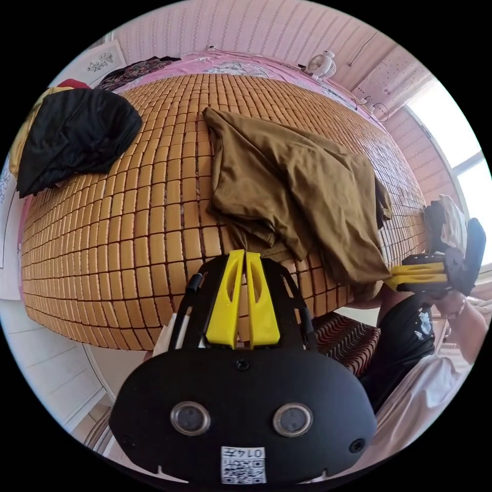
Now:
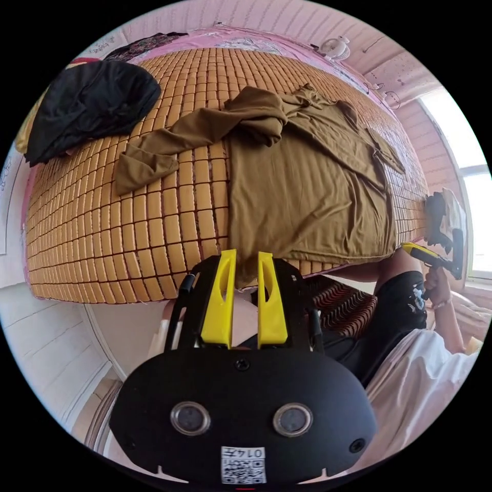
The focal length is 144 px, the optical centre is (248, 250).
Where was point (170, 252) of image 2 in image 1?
[143, 303]
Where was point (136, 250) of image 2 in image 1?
[112, 297]
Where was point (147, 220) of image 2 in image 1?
[121, 267]
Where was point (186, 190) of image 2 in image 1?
[157, 237]
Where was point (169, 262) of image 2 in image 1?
[143, 313]
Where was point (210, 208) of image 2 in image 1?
[181, 258]
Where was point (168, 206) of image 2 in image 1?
[140, 254]
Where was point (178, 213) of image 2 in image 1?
[149, 263]
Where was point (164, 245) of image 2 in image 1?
[137, 295]
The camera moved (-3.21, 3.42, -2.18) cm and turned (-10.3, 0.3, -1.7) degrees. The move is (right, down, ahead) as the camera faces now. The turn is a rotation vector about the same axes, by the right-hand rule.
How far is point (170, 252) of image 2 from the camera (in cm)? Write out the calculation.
In image 1: (143, 303)
Lens distortion: too large to triangulate
Estimated depth: about 18.1 cm
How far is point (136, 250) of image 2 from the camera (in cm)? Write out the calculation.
In image 1: (112, 297)
Lens distortion: too large to triangulate
Estimated depth: about 17.3 cm
